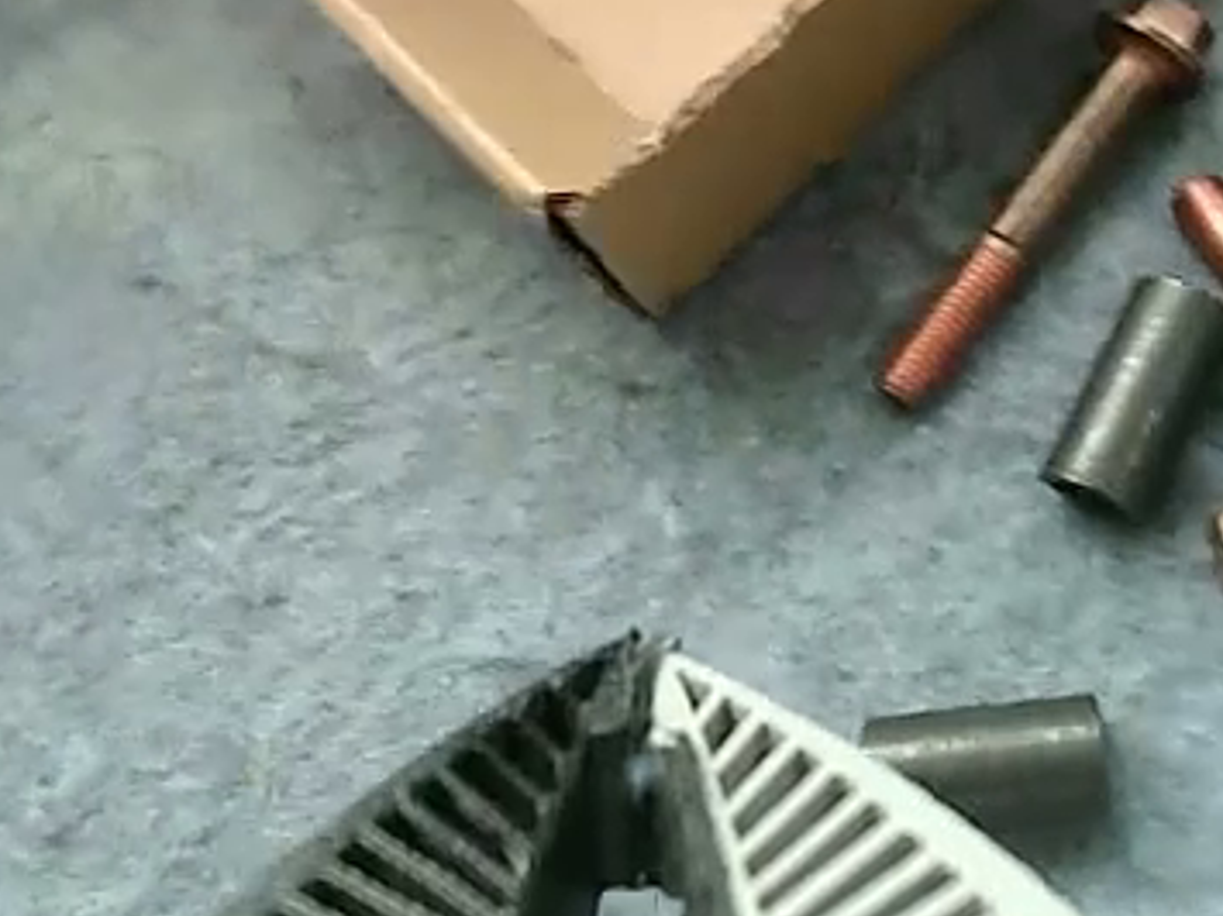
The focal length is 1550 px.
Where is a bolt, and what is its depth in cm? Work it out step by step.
Pixel: (1152, 39)
Endpoints: (881, 373), (1188, 5)
Size in the image = √((1188 - 881)² + (373 - 5)²) = 479 px
Physical size ≈ 7.3 cm
Distance from the camera = focal length · physical size / size in the image = 1550 · 7.3 / 479 = 23.6 cm
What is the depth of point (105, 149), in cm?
29.9
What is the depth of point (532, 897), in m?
0.103
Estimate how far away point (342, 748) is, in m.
0.255
